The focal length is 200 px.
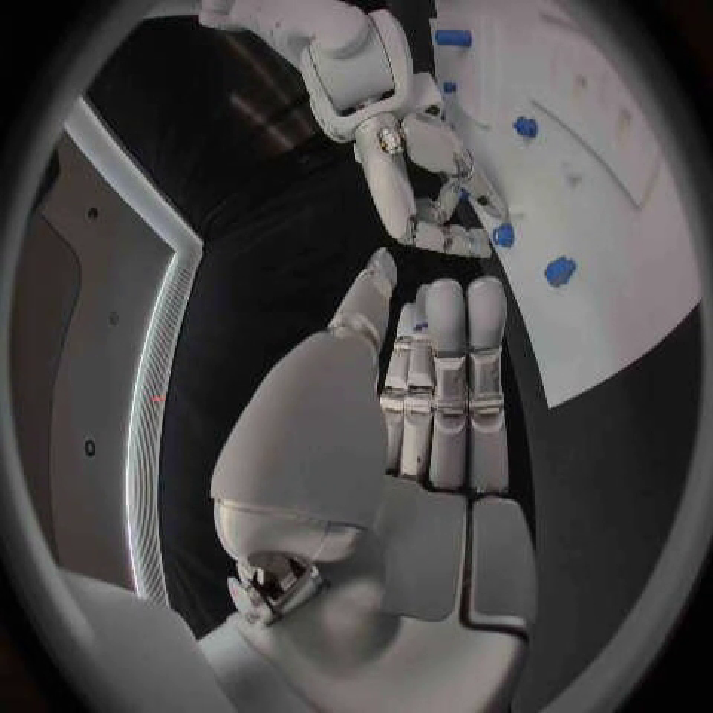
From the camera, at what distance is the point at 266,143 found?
37.37 inches

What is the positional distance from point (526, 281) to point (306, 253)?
0.909m

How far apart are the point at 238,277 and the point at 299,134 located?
83.6cm

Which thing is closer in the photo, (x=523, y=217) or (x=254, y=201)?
(x=523, y=217)

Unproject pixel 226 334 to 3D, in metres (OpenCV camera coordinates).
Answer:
(-0.648, -0.087, 0.850)

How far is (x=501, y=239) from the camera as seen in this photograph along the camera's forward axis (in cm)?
18.9

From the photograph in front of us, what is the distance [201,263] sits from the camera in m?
1.120

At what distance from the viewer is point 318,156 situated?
1132 millimetres

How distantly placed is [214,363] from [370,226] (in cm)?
89.0

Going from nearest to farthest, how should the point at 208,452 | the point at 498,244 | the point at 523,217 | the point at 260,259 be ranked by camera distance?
the point at 523,217, the point at 498,244, the point at 208,452, the point at 260,259

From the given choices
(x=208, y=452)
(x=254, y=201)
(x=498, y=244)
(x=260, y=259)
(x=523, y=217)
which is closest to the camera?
(x=523, y=217)

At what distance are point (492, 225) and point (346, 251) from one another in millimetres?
701

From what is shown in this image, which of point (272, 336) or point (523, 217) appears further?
point (272, 336)

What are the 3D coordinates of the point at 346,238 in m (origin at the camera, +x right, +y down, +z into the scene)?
(-0.071, -0.436, 0.878)

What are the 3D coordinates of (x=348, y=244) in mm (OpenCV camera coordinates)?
(-63, -405, 864)

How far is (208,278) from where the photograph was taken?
1037 millimetres

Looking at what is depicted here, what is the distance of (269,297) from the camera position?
85.8cm

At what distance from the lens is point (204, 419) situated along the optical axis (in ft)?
2.435

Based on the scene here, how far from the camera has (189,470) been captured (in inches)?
27.12

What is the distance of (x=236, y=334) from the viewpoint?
834 mm

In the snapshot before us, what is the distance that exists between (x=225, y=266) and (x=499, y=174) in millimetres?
1336

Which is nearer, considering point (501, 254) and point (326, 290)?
point (501, 254)

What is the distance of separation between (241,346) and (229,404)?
0.684 feet
